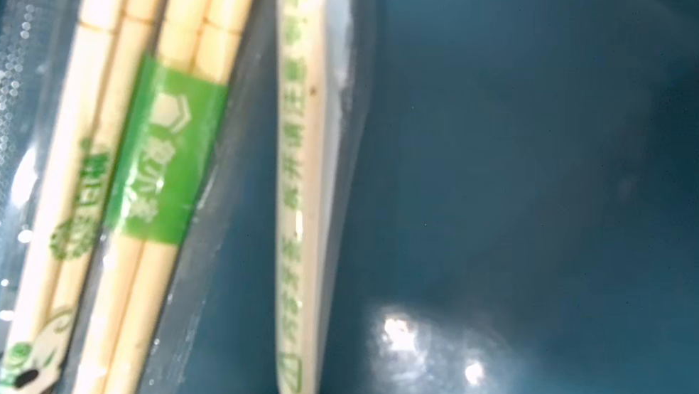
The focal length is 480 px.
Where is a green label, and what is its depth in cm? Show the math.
Pixel: (177, 104)
Edge pixels: (142, 238), (186, 74)
Apparent span = sqrt((186 - 142)^2 + (238 - 74)^2) = 170 px
Actual span: about 2.6 cm
Distance = focal length * actual span / apparent span = 480 * 2.6 / 170 = 7.3 cm
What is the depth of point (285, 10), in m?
0.066
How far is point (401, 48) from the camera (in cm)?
6.8
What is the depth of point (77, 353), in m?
0.081
